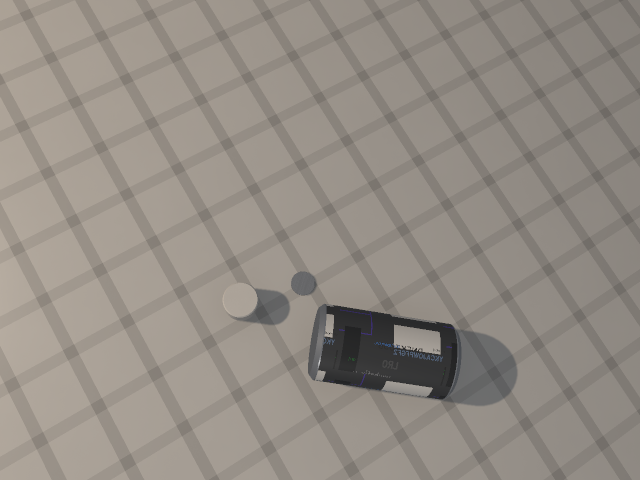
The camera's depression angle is 75°.
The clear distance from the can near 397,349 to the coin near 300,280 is 1.0 inches.
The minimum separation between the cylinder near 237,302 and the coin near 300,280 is 1.3 inches.
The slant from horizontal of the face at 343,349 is 11°.
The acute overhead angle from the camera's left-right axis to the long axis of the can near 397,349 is 8°.
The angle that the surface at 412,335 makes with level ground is 27°.
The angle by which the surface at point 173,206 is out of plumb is 90°.
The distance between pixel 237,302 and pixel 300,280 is 2.7 inches.
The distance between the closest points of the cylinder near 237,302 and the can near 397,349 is 2.1 inches.
